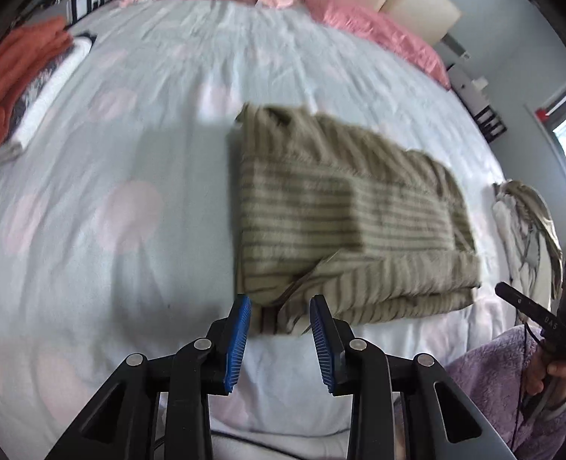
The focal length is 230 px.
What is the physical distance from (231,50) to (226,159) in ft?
0.89

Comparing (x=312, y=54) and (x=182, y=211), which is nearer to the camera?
(x=182, y=211)

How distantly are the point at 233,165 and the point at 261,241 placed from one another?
0.313 feet

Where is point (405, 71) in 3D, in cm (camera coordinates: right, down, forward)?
(43.3, -56.1, 58.9)

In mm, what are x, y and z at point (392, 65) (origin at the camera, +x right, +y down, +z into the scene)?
(362, -545, 559)

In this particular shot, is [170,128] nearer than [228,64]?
Yes

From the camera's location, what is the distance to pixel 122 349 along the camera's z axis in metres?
0.12

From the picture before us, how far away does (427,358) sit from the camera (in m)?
0.06

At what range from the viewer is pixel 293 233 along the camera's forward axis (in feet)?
0.56

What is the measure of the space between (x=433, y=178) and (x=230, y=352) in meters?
0.31

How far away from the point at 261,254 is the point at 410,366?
11.9 cm

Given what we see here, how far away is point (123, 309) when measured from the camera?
0.14 meters

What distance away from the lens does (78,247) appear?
0.14 m

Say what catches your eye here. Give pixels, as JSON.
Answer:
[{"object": "folded olive-and-tan striped garment", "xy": [347, 211]}, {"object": "pale blue bed sheet", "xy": [109, 181]}]

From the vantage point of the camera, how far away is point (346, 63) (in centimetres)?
42.7

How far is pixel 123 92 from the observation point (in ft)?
0.69

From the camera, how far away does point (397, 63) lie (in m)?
0.60

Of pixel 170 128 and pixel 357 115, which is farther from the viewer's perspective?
pixel 357 115
